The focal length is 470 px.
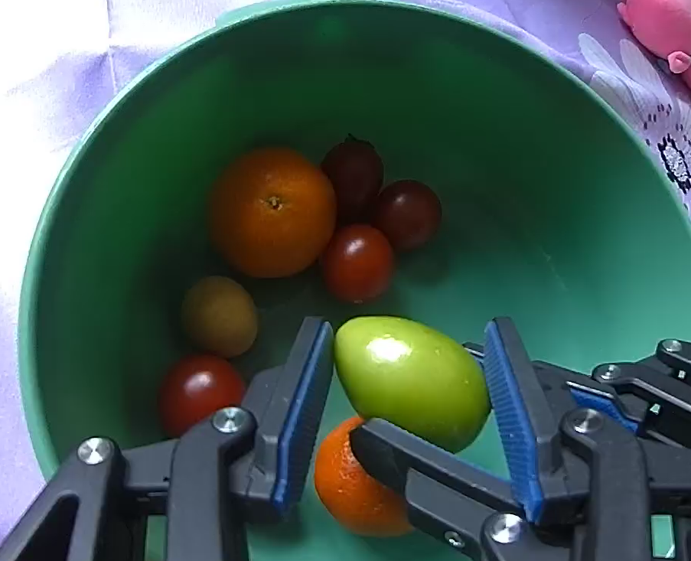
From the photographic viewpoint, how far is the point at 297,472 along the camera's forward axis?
8.1 cm

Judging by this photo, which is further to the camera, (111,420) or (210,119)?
(210,119)

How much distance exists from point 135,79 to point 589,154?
0.152 m

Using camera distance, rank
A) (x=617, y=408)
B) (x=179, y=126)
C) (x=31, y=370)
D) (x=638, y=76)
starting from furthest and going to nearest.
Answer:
(x=638, y=76) > (x=179, y=126) > (x=617, y=408) > (x=31, y=370)

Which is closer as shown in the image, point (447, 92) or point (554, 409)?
point (554, 409)

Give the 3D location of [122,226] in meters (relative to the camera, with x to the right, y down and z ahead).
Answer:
(-0.061, -0.012, 0.116)

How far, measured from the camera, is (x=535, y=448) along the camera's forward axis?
0.234ft

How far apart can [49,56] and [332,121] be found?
0.470 feet

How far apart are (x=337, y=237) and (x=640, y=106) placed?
0.262 metres

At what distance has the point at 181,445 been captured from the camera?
0.075 metres

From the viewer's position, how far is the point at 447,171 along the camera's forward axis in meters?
0.184

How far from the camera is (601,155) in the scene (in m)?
0.148

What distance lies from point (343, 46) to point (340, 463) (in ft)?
0.425

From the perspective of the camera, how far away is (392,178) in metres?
0.186

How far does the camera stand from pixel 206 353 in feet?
0.478

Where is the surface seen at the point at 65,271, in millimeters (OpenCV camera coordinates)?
(-65, 0, 94)

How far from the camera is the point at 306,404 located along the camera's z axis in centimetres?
9.1

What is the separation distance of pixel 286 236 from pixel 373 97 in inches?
2.38

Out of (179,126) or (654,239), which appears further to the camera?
(654,239)

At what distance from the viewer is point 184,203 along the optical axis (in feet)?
0.461

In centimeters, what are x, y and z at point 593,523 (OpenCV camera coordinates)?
(3.3, 3.6, 5.3)

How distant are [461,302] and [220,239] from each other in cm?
9.8

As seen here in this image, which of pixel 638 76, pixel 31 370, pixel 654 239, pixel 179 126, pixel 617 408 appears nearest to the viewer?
pixel 31 370
